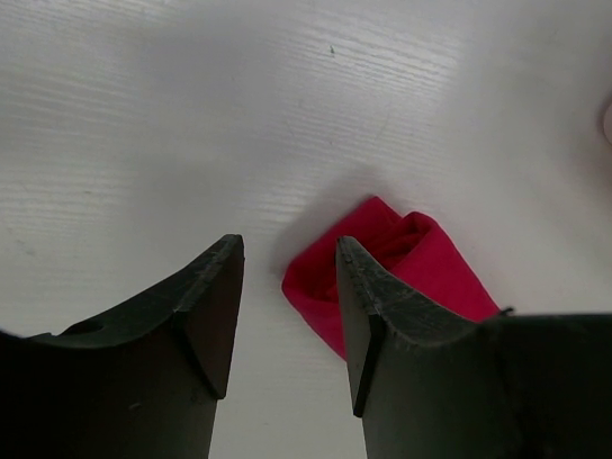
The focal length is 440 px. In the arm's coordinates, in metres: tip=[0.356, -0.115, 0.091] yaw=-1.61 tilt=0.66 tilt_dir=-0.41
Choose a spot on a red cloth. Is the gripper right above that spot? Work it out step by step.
Red cloth: at (408, 244)
Going straight down, the gripper lands at: (252, 186)
Error right in the picture ≈ 0.069 m
Error up in the picture ≈ -0.025 m
Picture right, in the arm's axes = (cos(yaw), sin(yaw)) = (cos(-1.61), sin(-1.61)) = (-0.039, -0.999)
Picture up, in the arm's axes = (-sin(yaw), cos(yaw)) = (0.999, -0.039)
Move = error right × picture right + error up × picture up = 0.069 × (-0.039, -0.999) + (-0.025) × (0.999, -0.039) = (-0.028, -0.068) m
New position = tip + move = (0.356, -0.115) + (-0.028, -0.068) = (0.328, -0.183) m
Length of the move = √((-0.028)² + (-0.068)²) = 0.074 m
Lined up (within 0.02 m)? 0.074 ≥ 0.02, so no
